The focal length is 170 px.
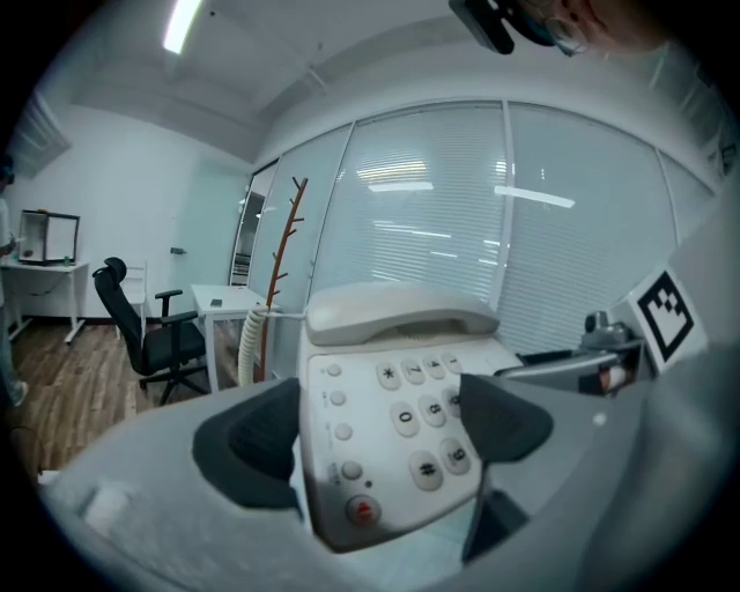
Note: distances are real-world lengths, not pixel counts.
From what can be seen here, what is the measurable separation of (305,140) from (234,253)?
1826 mm

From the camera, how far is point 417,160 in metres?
0.839

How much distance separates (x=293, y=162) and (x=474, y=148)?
1.640 m

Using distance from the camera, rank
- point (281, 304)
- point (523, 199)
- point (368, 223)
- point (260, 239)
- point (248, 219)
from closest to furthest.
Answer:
point (523, 199) < point (368, 223) < point (281, 304) < point (260, 239) < point (248, 219)

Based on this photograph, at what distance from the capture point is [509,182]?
0.622 meters

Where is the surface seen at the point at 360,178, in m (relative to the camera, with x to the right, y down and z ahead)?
(-0.094, -0.758, 1.019)

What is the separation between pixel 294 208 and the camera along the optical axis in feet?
3.302

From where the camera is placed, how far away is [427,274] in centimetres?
81.8

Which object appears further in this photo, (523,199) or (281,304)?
(281,304)

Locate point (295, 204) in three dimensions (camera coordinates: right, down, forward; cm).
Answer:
(-51.3, -58.7, 100.4)

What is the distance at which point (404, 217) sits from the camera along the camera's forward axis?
0.878m

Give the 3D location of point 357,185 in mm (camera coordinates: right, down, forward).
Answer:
(-109, -707, 1025)

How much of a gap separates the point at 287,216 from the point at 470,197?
4.621 feet

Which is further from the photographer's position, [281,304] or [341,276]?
[281,304]

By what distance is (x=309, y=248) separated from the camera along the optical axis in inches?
47.31

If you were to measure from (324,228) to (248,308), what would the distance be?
80.3 centimetres

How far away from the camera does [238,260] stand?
231.7cm

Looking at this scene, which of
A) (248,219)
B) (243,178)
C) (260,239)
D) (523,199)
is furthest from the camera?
(248,219)

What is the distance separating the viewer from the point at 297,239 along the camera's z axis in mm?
1276

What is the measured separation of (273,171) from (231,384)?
255.0 cm

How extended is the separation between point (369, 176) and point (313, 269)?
0.723 meters

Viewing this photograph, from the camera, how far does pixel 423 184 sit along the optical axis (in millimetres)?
827

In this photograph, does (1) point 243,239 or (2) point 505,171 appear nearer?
(2) point 505,171
